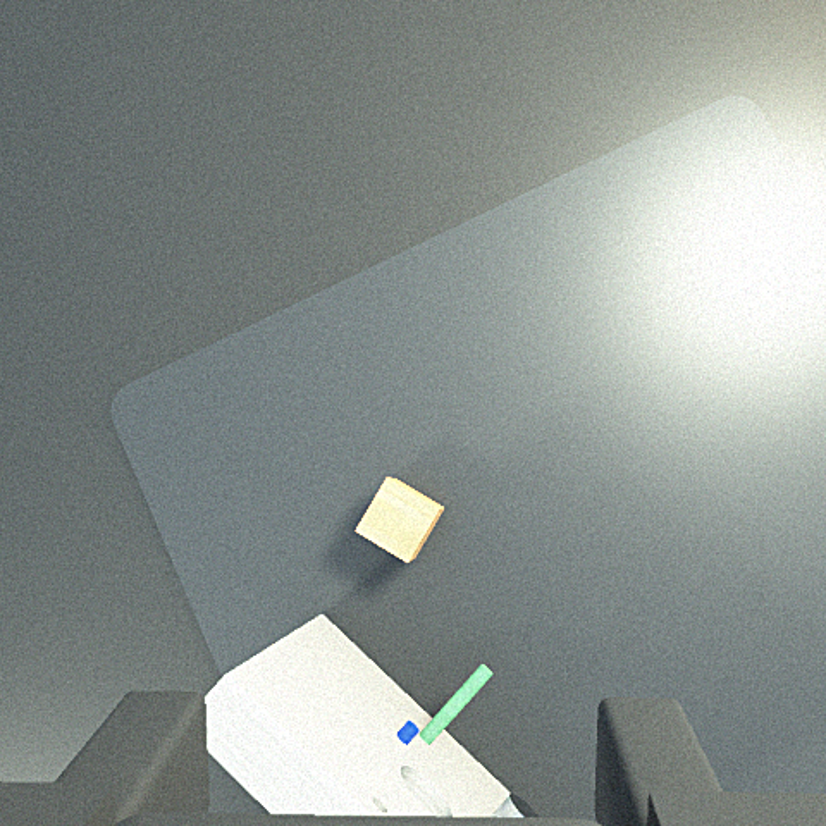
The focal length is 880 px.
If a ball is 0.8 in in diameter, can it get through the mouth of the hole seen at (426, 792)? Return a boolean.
True

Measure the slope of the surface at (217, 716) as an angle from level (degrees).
~0°

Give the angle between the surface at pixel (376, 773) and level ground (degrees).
~90°

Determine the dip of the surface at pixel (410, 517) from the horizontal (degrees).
~0°

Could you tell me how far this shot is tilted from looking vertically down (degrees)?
~9°

